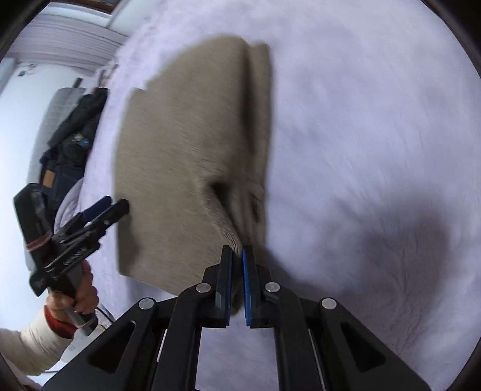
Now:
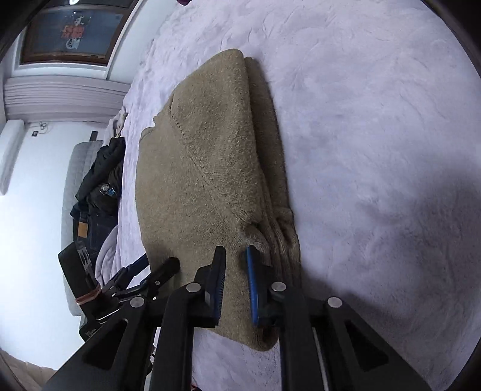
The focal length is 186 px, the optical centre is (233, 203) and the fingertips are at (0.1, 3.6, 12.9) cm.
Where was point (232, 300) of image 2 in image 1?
[180, 253]
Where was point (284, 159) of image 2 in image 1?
[270, 141]
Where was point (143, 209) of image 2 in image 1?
[114, 164]
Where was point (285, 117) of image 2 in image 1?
[282, 105]
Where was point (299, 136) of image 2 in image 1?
[292, 126]
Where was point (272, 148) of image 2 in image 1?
[261, 129]
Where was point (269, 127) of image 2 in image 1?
[265, 109]
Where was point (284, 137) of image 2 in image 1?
[277, 122]
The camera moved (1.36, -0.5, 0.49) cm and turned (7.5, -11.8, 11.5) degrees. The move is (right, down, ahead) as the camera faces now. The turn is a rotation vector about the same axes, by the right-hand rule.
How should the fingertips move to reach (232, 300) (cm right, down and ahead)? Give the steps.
Match in image 1: (180, 253)
Lens distortion: too large to triangulate
Depth by eye ≈ 12.8 cm
Right of the camera ≈ -0.1 cm
Down from the camera ≈ 7.4 cm
From the fingertips = (right, down, depth) - fingertips = (-0.1, 7.4, 12.8) - (0.1, 3.6, 12.9) = (-0.2, 3.8, -0.1) cm
Between the fingers? no
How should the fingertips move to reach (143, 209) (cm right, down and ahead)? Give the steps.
Match in image 1: (114, 164)
Lens distortion: too large to triangulate
Depth by eye ≈ 23.2 cm
Right of the camera ≈ -12.4 cm
Down from the camera ≈ 0.8 cm
From the fingertips = (right, down, depth) - fingertips = (-12.4, 0.8, 23.2) - (0.1, 3.6, 12.9) = (-12.5, -2.8, 10.3) cm
Between the fingers? no
